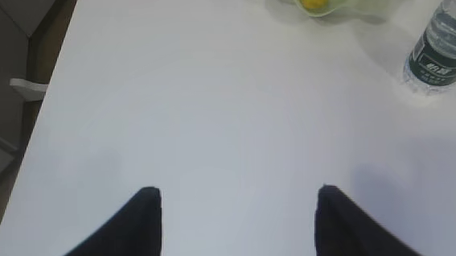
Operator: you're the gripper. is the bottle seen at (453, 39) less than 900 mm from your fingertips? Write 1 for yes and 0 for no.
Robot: 1
